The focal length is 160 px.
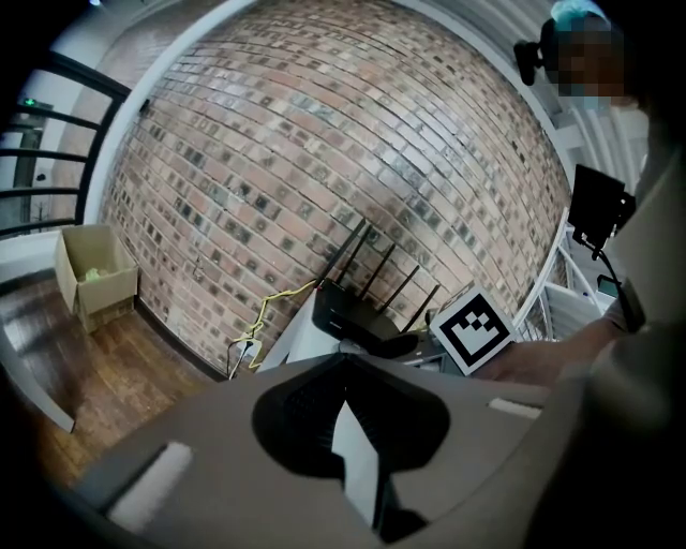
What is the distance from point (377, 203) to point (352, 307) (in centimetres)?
33.6

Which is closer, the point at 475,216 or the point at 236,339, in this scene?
the point at 475,216

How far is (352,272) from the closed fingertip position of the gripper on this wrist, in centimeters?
42.0

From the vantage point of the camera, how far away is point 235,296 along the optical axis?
52.8 cm

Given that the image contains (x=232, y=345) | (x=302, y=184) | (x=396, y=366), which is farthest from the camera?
(x=232, y=345)

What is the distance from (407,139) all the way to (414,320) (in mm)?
582

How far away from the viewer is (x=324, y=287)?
0.343 meters

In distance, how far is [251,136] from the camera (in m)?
0.405

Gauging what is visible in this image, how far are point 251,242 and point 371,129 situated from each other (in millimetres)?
544

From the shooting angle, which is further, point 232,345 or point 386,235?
point 232,345

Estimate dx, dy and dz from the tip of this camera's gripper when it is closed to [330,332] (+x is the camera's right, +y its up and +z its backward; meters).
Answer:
(-0.025, -0.050, -0.163)

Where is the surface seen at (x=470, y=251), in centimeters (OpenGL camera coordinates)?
(50.0, 8.7, -52.7)

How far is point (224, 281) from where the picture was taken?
0.514m

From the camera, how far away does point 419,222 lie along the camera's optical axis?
0.496 metres

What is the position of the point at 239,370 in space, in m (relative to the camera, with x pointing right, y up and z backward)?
(-0.460, -0.442, -0.607)

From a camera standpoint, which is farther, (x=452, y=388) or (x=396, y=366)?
(x=396, y=366)

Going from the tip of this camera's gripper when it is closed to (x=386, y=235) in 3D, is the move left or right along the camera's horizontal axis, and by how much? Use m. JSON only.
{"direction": "right", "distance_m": 0.140}

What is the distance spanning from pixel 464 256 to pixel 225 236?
86.8 centimetres

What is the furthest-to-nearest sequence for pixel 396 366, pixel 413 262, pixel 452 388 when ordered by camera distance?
pixel 413 262, pixel 396 366, pixel 452 388

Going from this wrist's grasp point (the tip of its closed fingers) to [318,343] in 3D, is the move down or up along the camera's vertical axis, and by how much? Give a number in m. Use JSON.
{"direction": "down", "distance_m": 0.055}

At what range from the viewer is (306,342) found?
22.2 cm

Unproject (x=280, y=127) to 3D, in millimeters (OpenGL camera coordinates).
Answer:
(-197, 482, -405)

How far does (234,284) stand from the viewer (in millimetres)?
518

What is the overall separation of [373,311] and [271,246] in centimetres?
37.1

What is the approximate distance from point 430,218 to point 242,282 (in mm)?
683

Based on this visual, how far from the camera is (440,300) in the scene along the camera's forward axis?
1.855 ft

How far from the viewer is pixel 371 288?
1.776ft
